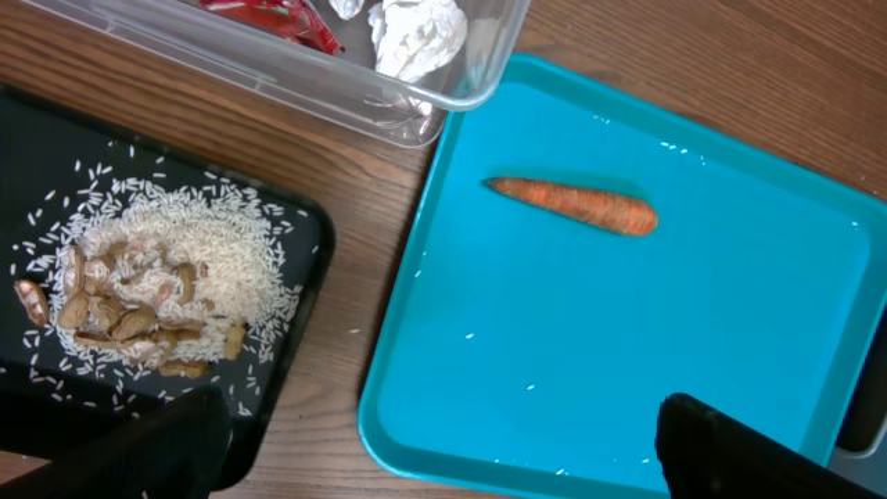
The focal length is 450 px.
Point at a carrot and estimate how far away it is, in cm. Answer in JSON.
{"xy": [614, 212], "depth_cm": 31.1}
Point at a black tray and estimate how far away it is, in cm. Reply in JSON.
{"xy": [53, 137], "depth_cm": 25.6}
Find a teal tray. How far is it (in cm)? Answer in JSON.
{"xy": [561, 320], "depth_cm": 33.9}
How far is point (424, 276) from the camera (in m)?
0.31
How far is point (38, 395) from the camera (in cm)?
27.2
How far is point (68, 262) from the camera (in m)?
0.26
